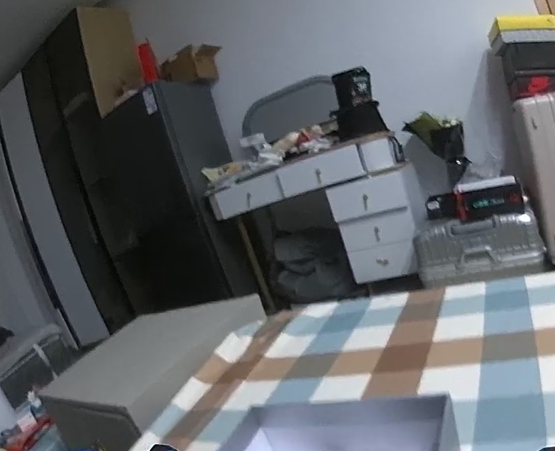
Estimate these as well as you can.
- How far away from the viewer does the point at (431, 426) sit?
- Close to 26.7 cm.
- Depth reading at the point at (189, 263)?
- About 222.6 cm from the camera.
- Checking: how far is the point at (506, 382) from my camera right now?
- Maybe 32.5 cm.
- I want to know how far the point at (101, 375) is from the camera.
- 67.1 cm, roughly.
